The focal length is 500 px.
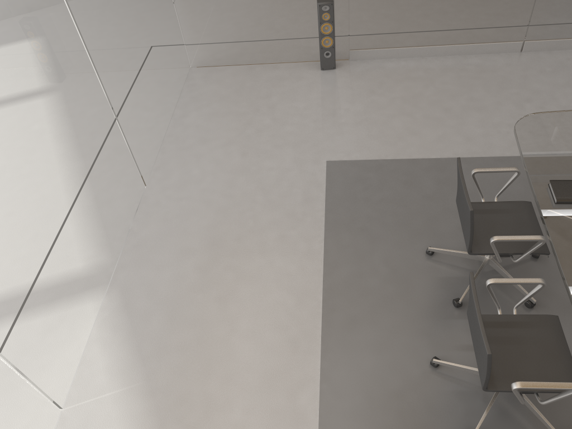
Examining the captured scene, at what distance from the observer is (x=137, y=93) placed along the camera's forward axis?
403 cm

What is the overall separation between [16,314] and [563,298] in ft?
10.4

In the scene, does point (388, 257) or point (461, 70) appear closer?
point (388, 257)

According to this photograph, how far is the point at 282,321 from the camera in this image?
318cm

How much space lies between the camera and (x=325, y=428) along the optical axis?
2701 mm

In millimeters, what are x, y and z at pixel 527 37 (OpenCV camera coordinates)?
(2372, -1741, 4863)

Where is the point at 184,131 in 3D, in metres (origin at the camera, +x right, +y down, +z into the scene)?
(-0.96, -0.78, 4.64)

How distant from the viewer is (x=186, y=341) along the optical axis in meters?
3.15

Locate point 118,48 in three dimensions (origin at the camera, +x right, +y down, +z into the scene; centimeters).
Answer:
(-125, -123, 369)

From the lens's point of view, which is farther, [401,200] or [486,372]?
[401,200]

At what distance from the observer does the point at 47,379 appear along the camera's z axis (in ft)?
9.12

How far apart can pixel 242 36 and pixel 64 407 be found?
12.4 feet

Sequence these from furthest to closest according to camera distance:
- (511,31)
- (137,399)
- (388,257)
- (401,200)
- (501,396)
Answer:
(511,31), (401,200), (388,257), (137,399), (501,396)

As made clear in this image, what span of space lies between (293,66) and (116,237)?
106 inches

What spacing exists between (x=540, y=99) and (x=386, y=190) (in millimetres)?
1812

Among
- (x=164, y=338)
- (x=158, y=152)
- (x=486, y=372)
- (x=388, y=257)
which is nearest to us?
(x=486, y=372)

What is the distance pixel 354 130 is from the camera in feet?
14.4

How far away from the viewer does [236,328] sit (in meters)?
3.18

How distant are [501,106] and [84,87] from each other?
346 centimetres

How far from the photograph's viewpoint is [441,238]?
3.49 metres

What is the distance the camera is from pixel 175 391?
9.62ft

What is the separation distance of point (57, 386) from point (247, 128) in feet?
8.71
